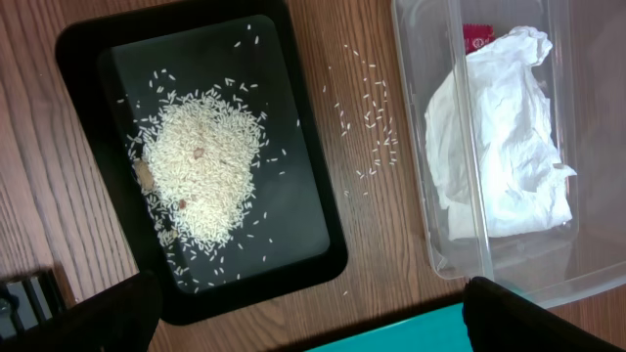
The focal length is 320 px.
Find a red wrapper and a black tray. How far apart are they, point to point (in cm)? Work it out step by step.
Red wrapper: pixel (479, 35), depth ≈ 28.8 cm
Black tray: pixel (177, 37), depth ≈ 28.8 cm
Offset in the image plane ≈ 27.6 cm
Depth offset = 28.8 - 28.8 = 0.0 cm
Distance = √(offset in the image plane² + depth offset²) = √(27.6² + 0.0²) = 27.6 cm
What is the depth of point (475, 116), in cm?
30.6
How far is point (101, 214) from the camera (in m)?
0.304
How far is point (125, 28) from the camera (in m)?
0.281
